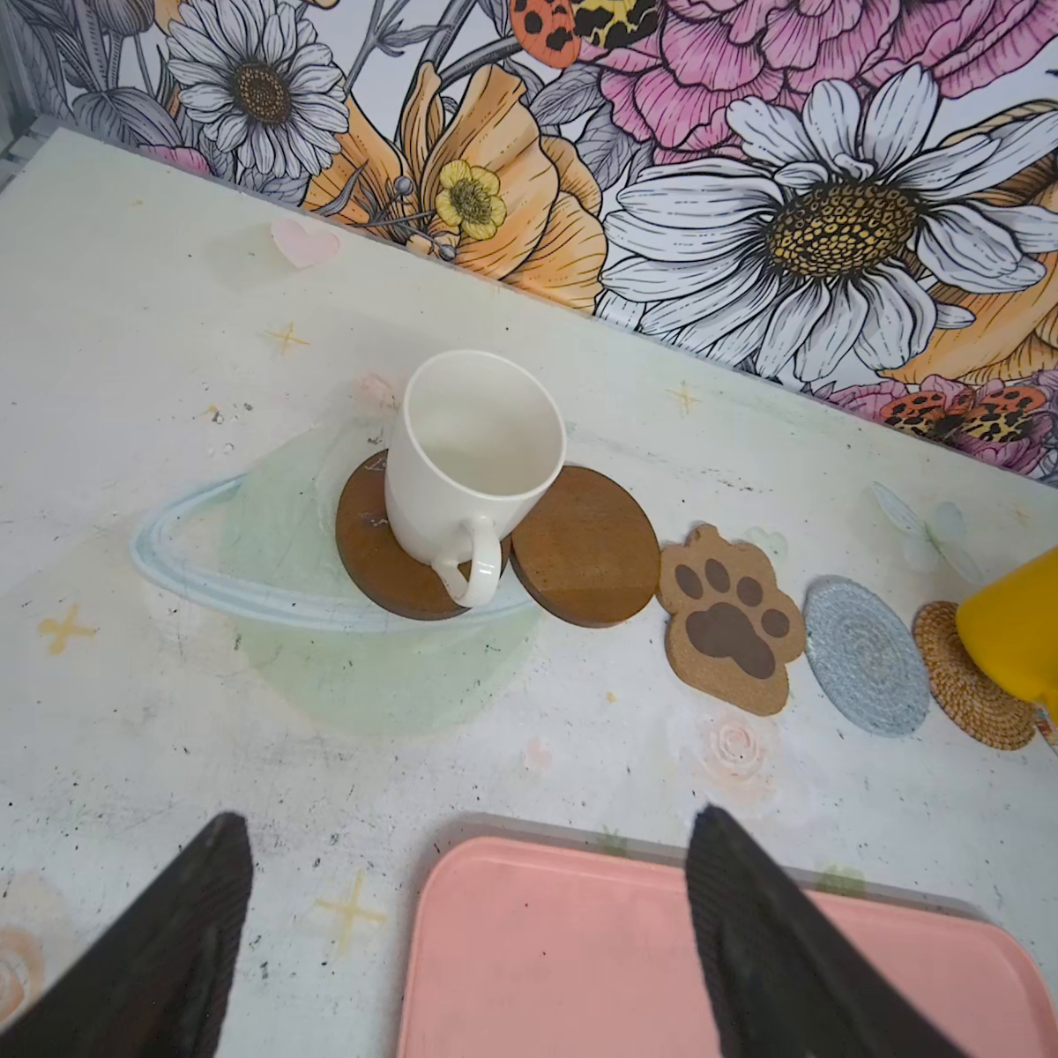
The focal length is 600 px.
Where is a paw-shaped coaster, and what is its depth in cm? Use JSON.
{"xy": [738, 629], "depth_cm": 40.7}
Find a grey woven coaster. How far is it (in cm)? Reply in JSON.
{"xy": [861, 651], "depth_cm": 43.2}
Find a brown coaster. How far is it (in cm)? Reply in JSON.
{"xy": [585, 545], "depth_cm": 39.5}
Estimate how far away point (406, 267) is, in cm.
48.3
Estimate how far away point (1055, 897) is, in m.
0.392
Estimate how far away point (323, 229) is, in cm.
47.4
